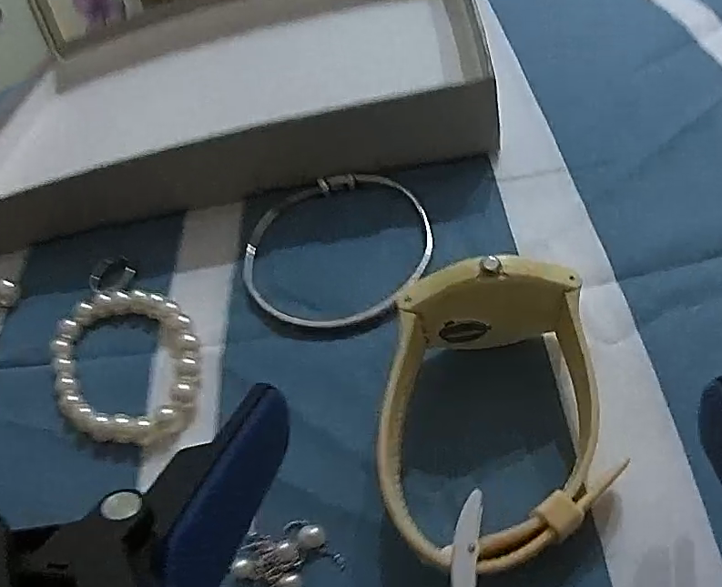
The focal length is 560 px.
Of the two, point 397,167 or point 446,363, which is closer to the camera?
point 446,363

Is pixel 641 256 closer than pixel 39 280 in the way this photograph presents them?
Yes

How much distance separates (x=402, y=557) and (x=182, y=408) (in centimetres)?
8.2

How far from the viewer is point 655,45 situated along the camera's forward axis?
0.790 ft

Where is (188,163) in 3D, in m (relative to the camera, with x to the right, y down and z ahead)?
(-0.072, -0.050, 0.216)

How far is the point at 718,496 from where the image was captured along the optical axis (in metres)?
0.11

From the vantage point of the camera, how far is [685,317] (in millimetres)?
147

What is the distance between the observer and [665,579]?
106 mm

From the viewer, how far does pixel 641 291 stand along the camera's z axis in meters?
0.16

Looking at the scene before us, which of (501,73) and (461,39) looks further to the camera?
(461,39)

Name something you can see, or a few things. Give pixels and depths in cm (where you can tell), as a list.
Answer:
- thin silver bangle (338,262)
- yellow watch (491,417): 14.7 cm
- pearl bracelet (124,365)
- grey empty tray (242,170): 21.9 cm

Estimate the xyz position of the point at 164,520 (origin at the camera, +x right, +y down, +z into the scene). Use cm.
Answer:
(-3.1, 3.4, 7.7)

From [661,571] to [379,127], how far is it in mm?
171

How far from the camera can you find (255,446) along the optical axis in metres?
0.10

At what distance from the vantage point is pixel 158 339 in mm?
197

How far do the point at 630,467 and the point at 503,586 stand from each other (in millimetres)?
44

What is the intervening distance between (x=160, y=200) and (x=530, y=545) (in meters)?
0.20

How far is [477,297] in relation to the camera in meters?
0.14
